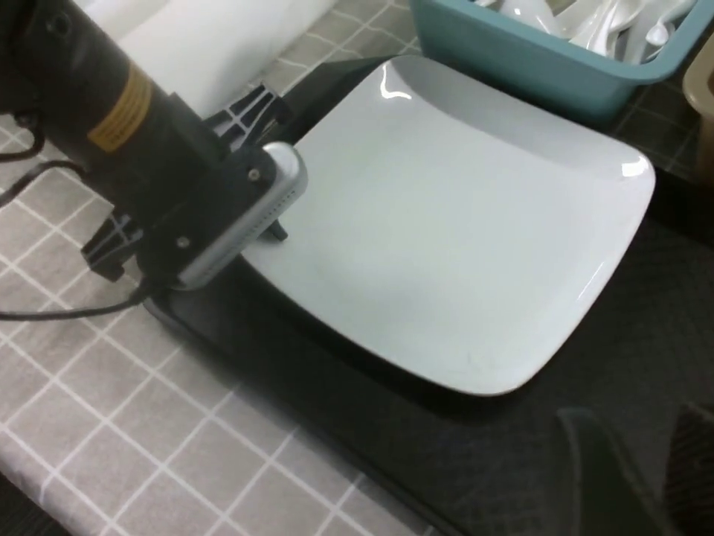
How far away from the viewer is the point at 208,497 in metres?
0.384

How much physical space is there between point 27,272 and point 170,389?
0.467 ft

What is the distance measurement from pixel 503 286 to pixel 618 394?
98 mm

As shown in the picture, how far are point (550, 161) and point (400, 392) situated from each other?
8.19 inches

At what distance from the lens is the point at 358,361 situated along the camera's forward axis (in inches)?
16.65

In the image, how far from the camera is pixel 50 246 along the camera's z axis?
48.8 centimetres

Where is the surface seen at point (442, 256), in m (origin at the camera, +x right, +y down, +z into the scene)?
(0.058, -0.008, 0.460)

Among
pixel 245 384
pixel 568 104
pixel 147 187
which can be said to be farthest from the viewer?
pixel 568 104

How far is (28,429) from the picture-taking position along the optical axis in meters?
0.412

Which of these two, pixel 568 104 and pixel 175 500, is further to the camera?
pixel 568 104

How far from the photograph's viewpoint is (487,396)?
40.6cm

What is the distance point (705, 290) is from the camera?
439 mm

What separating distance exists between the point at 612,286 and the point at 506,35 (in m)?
0.188

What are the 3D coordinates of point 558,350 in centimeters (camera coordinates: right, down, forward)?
(12.8, 5.2, 42.1)

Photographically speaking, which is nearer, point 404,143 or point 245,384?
point 245,384

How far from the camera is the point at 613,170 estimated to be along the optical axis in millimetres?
467

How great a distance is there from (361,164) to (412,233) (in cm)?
7.3

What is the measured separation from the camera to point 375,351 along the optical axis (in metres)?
0.422

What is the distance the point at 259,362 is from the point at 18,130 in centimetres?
29.2

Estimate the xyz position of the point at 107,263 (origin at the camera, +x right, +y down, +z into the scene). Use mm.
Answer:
(-144, -2, 399)

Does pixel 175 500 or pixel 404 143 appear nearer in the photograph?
pixel 175 500

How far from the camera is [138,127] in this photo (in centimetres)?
34.0

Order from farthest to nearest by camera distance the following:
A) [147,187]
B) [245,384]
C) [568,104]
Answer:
1. [568,104]
2. [245,384]
3. [147,187]
